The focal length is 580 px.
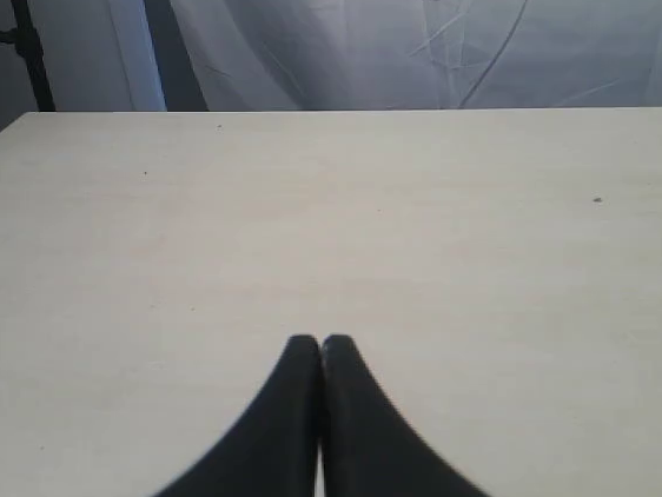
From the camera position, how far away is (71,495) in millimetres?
289

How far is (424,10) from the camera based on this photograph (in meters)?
0.730

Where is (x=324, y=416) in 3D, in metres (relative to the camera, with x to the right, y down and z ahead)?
(-0.001, 0.028, 0.097)

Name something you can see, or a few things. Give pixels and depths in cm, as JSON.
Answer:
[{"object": "dark stand", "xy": [27, 35], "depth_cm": 74.7}]

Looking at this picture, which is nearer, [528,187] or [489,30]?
[528,187]

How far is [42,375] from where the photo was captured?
35.3 centimetres

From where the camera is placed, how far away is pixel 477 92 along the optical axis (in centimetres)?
78.1

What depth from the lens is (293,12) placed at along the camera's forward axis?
77.5 centimetres

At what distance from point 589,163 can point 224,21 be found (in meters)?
0.549

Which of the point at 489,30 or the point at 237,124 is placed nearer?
the point at 237,124

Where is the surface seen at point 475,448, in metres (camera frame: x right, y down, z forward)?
(0.073, 0.101, 0.303)

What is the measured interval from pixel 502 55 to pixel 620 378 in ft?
1.729

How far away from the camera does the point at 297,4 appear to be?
30.15 inches

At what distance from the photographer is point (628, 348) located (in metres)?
0.355

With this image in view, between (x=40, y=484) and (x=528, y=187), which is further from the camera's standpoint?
(x=528, y=187)

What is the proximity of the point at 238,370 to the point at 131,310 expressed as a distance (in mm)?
99

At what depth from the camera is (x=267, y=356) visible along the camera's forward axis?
1.176 feet

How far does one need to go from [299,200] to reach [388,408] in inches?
16.63
